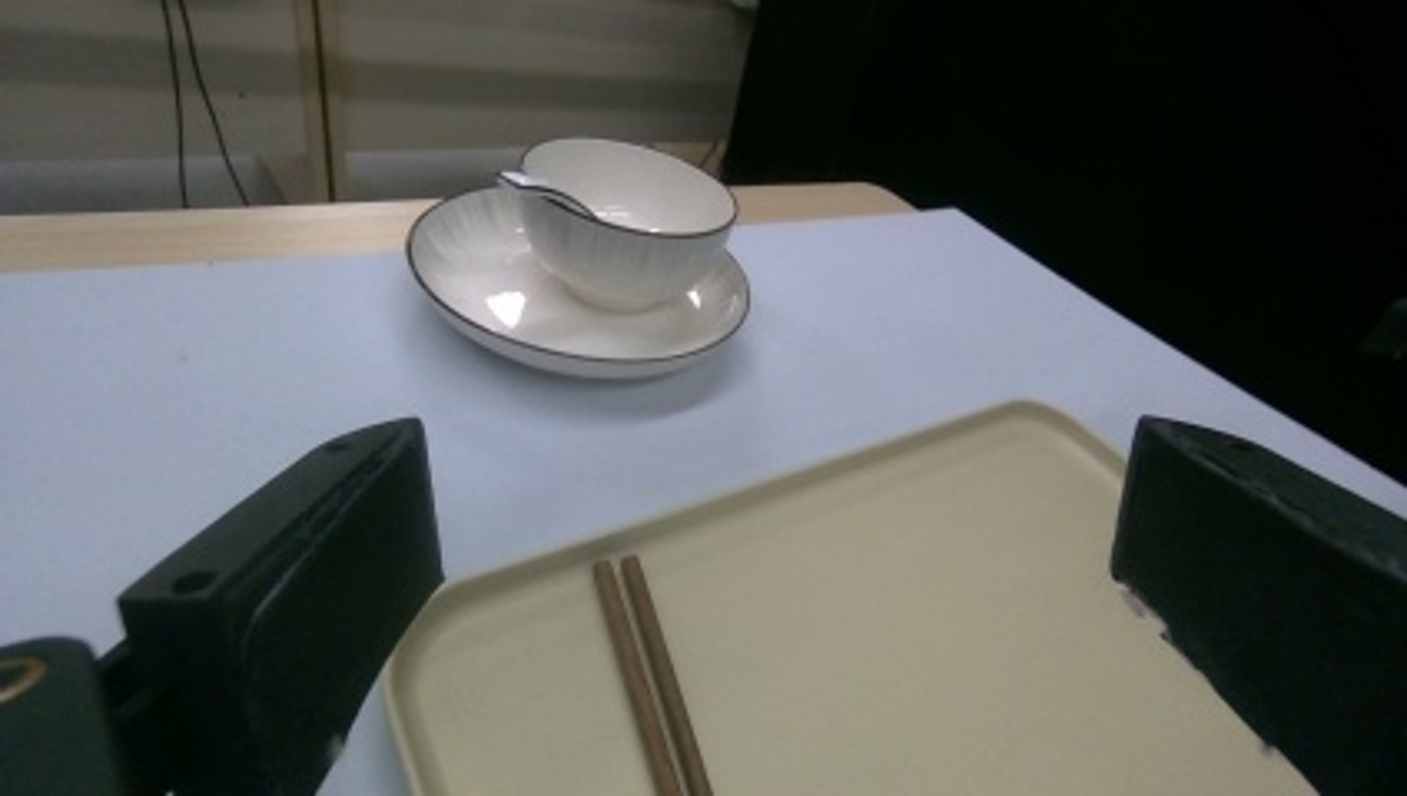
Could you tell me whether the white bowl at [628, 257] would fit into a gap 0.05 m wide?
No
In the actual world, the white saucer at [496, 293] is how far from the thin brown chopstick at [608, 588]?
The white saucer at [496, 293] and the thin brown chopstick at [608, 588] sit about 0.191 m from each other.
